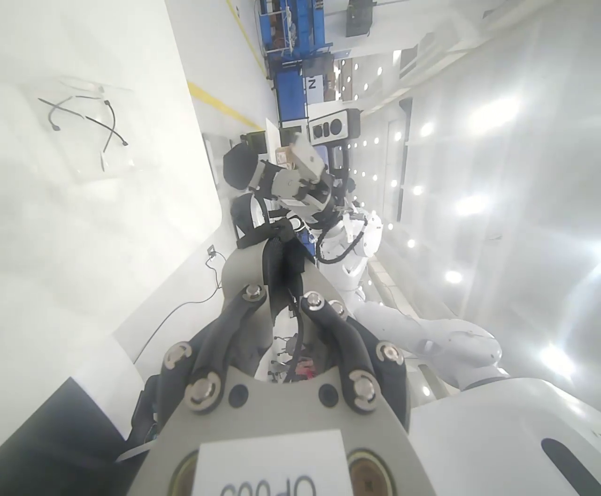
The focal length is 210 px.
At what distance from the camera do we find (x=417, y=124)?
5.092 m

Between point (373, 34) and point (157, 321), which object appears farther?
point (373, 34)

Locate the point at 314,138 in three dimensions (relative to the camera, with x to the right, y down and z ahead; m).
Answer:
(0.037, -0.154, 0.298)

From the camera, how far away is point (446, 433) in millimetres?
293

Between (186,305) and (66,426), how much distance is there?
109.6cm

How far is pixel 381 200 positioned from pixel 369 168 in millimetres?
1107

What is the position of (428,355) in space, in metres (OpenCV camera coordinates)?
(0.317, 0.249, 0.476)

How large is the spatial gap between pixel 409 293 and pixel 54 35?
6.576 m

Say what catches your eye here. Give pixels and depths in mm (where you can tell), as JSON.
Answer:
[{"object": "white table", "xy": [71, 235], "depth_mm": 222}, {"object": "clear plastic wrapper", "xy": [88, 135]}]

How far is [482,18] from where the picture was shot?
3.354m

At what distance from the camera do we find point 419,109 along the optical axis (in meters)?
4.995

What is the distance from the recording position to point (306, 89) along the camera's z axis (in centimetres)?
492.3

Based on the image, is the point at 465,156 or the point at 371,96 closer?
the point at 465,156

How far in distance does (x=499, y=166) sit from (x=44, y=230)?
207.21 inches

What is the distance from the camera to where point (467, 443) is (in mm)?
275

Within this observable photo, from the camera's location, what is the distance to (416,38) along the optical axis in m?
4.130

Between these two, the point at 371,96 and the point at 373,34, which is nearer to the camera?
the point at 373,34

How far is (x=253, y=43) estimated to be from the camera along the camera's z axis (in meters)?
3.594
